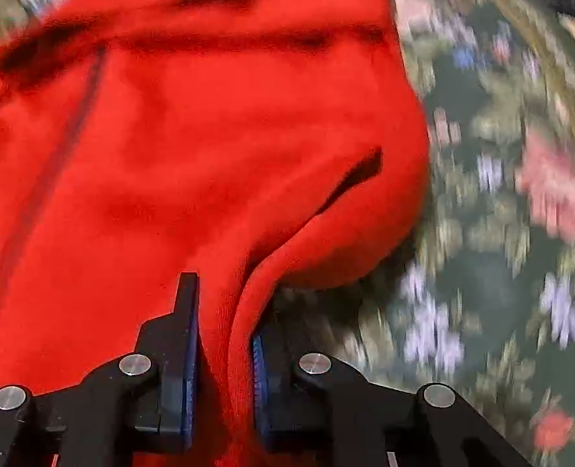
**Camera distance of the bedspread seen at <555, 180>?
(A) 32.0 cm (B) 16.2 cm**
(B)

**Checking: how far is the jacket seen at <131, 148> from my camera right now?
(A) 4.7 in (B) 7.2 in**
(B)

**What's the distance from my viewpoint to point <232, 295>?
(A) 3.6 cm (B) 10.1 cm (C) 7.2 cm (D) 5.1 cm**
(B)

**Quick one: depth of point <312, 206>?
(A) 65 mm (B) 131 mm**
(B)

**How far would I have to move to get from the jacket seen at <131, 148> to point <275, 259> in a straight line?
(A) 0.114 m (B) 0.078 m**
(A)

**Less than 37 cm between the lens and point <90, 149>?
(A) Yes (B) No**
(A)

